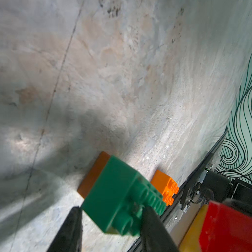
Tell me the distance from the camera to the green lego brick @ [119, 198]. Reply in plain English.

Measured from the camera, the green lego brick @ [119, 198] is 4 inches away.

